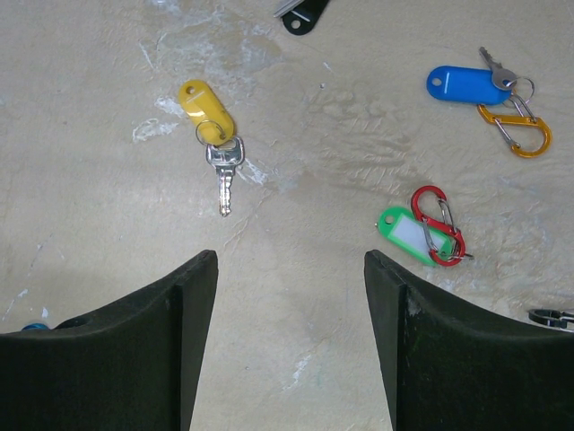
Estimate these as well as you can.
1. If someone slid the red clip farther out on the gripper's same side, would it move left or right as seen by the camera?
right
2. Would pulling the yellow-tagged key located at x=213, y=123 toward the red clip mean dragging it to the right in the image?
yes
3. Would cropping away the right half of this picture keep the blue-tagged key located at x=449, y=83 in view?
no
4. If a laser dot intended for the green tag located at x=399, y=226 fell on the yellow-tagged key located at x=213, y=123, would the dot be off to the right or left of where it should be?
left
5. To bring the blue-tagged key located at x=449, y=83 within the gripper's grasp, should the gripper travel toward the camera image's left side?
no
